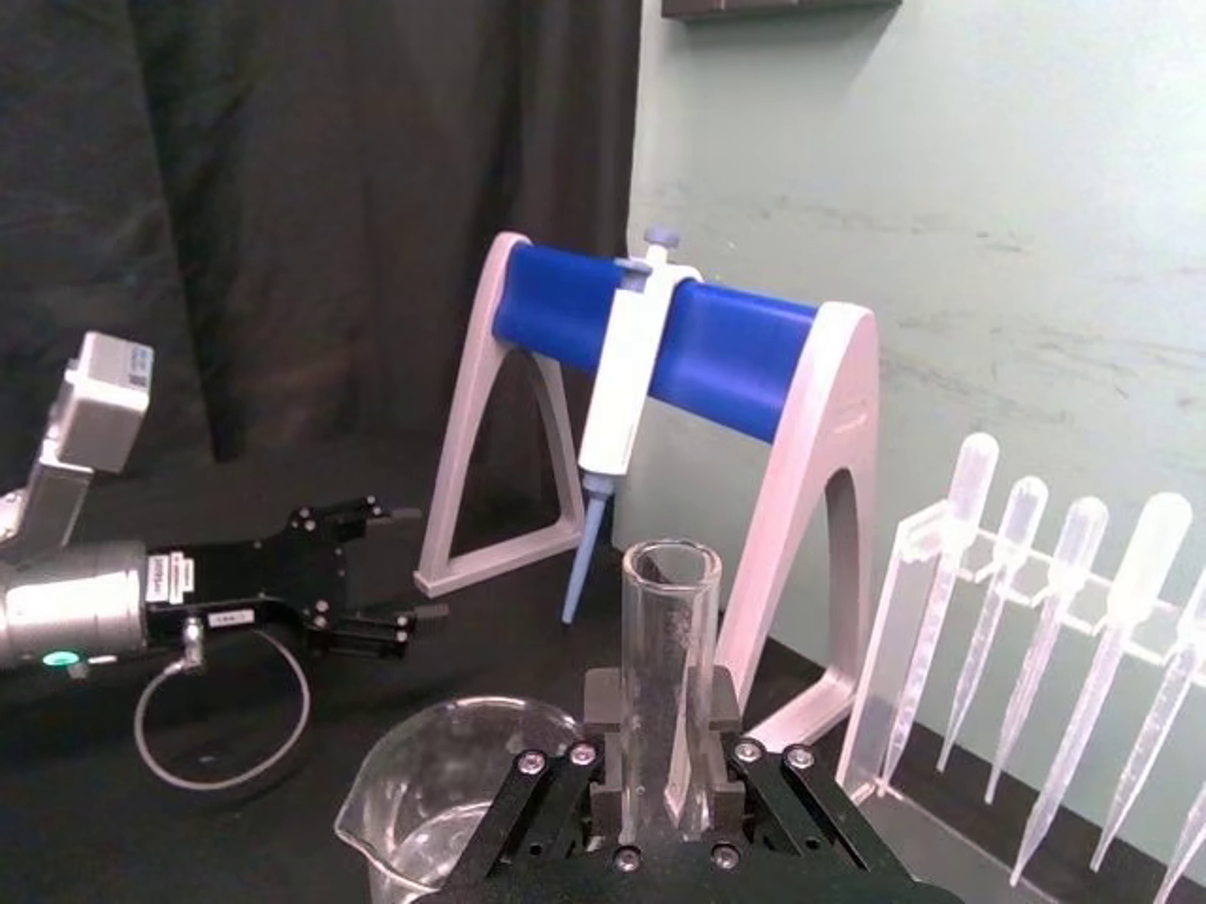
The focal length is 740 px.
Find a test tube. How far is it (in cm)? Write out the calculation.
Location: (671, 575)
Opposite edges: (620, 691), (710, 693)
Size in pixels = √((710 − 620)² + (693 − 691)²) = 90 px
Actual size ≈ 1.7 cm
Depth = focal length × actual size ÷ size in pixels = 740 × 1.7 ÷ 90 = 14.0 cm
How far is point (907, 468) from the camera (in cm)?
76.7
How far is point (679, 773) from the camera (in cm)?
14.1
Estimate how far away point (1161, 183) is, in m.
0.565
